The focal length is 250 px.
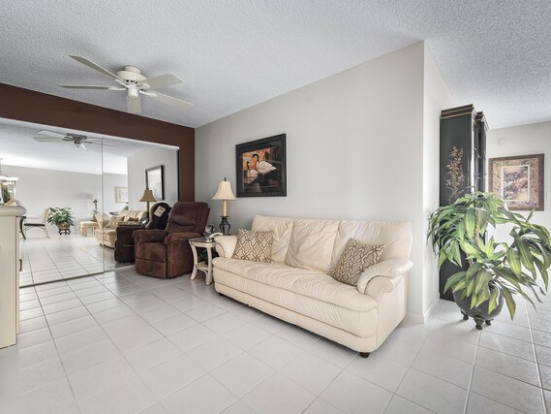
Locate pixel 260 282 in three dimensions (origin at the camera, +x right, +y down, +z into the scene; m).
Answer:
(-0.16, 0.76, 2.53)

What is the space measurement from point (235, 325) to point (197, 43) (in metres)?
2.69

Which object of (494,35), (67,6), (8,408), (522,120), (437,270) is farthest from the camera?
(522,120)

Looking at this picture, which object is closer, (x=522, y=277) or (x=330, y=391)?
(x=330, y=391)

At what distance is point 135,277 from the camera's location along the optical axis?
153 inches

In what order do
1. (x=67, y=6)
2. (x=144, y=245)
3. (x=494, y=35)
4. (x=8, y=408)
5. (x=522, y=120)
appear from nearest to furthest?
1. (x=8, y=408)
2. (x=67, y=6)
3. (x=494, y=35)
4. (x=144, y=245)
5. (x=522, y=120)

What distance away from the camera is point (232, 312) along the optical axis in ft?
8.60

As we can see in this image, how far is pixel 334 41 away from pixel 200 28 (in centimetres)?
123

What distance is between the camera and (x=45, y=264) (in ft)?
12.8

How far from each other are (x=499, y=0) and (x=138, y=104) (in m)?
3.40

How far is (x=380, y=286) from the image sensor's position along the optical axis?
184 cm

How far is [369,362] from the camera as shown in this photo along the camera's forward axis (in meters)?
1.81

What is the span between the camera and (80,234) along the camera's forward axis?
4.34m

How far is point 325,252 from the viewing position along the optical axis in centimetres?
267

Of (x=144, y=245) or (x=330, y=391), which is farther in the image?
(x=144, y=245)

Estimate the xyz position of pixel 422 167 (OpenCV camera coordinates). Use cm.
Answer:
(137, -37, 238)

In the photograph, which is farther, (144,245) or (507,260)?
(144,245)

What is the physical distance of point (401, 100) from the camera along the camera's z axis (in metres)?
2.50

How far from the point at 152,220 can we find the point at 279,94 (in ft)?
10.4

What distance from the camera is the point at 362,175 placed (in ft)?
9.09

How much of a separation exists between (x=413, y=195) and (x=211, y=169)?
355 cm

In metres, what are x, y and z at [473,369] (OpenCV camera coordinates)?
(1.33, 1.10, 1.72)

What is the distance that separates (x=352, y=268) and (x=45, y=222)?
467 centimetres
